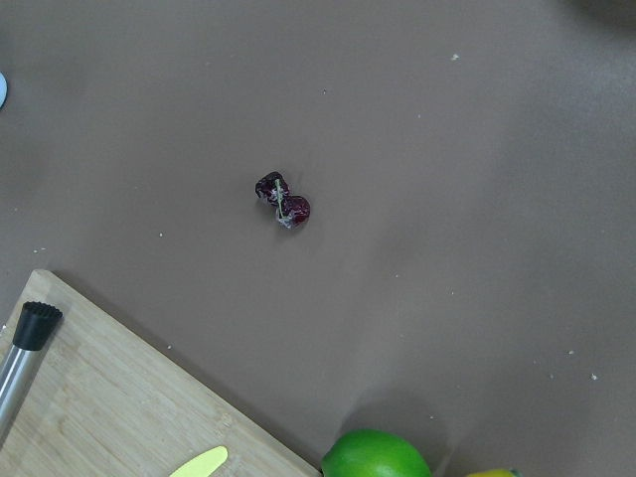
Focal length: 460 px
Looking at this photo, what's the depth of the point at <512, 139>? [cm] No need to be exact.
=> Around 33 cm.
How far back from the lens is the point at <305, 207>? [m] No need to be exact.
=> I'd estimate 0.37 m.
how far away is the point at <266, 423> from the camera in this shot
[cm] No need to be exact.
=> Depth: 36 cm.
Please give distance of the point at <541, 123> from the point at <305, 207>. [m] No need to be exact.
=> About 0.18 m.
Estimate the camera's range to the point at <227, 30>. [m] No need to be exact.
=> Somewhere near 0.43 m.
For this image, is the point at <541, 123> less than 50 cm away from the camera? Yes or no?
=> yes
